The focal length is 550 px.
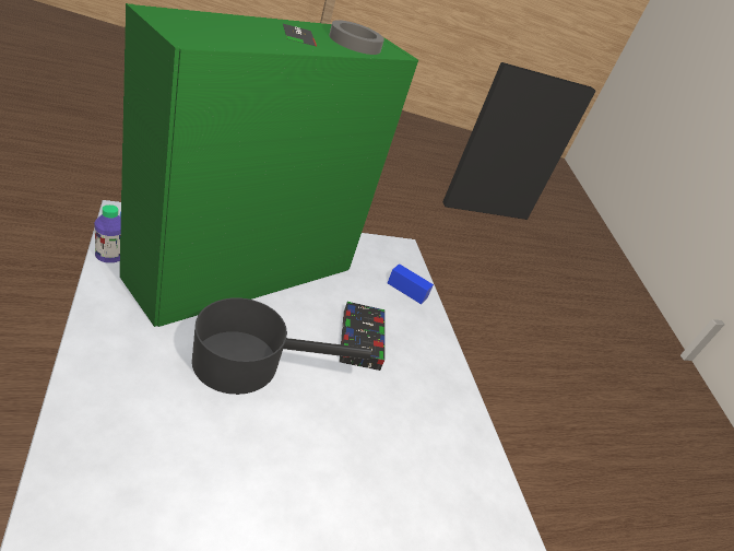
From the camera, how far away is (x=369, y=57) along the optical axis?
105.6cm

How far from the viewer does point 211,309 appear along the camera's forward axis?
1.109m

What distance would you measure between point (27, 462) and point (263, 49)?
73.6 cm

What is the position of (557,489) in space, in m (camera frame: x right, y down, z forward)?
(0.718, 0.805, 2.048)

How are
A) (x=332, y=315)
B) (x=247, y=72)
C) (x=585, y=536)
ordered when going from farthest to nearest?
(x=585, y=536) > (x=332, y=315) > (x=247, y=72)

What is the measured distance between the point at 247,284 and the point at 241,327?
10.6cm

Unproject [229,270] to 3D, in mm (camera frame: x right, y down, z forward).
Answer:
(-284, -10, 1176)

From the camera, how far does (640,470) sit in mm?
2234

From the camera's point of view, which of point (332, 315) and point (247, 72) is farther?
point (332, 315)

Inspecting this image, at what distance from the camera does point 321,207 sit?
1.236 m

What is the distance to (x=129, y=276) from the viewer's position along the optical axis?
3.867 ft

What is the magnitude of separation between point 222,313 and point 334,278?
0.362m

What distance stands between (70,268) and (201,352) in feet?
4.956

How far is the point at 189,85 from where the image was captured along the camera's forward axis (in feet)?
2.818

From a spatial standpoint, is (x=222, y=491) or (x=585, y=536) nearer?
(x=222, y=491)

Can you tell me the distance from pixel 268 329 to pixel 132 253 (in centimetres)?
30.5

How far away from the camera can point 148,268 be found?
109.3 centimetres

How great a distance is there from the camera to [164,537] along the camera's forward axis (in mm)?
839

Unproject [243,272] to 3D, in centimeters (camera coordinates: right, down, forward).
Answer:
(-26.4, -0.6, 120.6)

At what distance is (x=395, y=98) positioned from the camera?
1168 millimetres

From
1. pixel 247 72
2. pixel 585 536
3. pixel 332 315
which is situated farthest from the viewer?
pixel 585 536

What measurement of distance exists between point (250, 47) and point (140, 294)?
549mm
